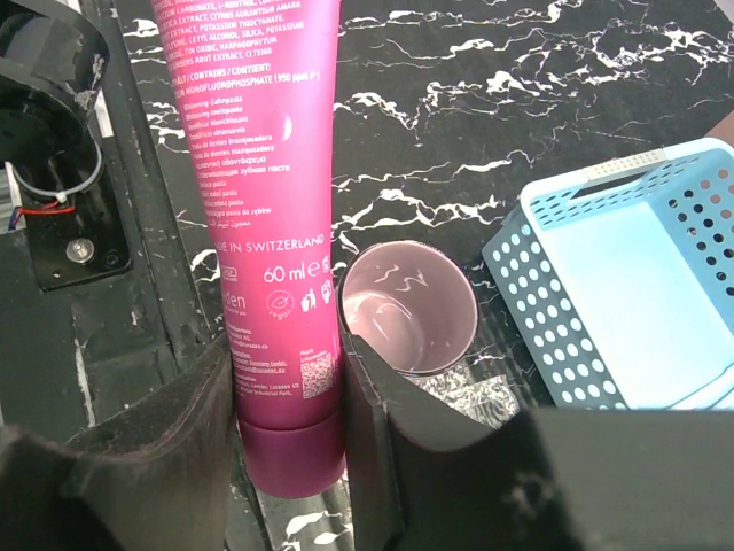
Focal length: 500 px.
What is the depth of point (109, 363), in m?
0.35
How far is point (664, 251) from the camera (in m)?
0.45
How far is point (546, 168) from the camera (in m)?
0.47
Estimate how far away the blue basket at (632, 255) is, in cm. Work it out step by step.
Real span: about 20.2 cm
Edges: (612, 161), (678, 400)
Span in the image = sqrt((678 - 612)^2 + (400 - 161)^2) = 248 px
Depth = focal length * real span / span in the image = 500 * 20.2 / 248 = 40.7 cm
